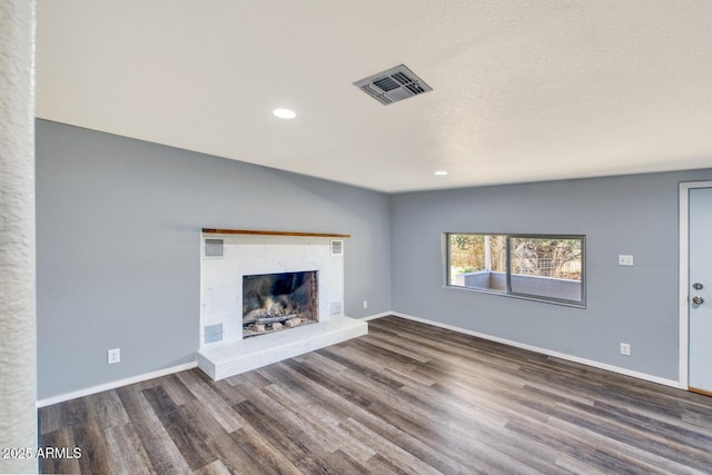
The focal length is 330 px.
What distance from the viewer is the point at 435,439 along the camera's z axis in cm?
243

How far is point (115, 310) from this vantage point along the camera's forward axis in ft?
9.82

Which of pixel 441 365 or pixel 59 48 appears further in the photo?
pixel 441 365

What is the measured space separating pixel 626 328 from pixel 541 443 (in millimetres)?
2056

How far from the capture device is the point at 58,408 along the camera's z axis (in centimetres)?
266

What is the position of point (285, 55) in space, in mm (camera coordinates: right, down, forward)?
(-336, -868, 1549)

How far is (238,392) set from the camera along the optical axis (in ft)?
10.0

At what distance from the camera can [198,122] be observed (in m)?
2.48

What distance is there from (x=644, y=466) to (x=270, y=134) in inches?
142

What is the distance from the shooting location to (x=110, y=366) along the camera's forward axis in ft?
9.79

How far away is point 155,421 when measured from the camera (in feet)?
8.41

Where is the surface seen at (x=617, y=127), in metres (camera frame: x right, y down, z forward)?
(1.78, -0.75, 2.22)

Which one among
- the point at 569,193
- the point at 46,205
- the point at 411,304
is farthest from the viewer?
the point at 411,304

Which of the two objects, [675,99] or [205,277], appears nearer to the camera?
[675,99]

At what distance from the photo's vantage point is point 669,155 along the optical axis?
2.80 meters

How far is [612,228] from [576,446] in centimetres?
245

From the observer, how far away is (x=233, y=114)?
2270 mm

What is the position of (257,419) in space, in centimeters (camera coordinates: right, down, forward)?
(-80, 148, 264)

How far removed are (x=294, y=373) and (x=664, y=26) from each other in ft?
12.0

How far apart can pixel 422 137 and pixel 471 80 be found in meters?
0.89

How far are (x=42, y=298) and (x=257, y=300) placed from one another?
2.04 meters

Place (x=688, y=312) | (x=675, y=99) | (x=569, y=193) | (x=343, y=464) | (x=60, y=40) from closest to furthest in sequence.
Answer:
1. (x=60, y=40)
2. (x=675, y=99)
3. (x=343, y=464)
4. (x=688, y=312)
5. (x=569, y=193)

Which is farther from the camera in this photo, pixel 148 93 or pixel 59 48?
pixel 148 93
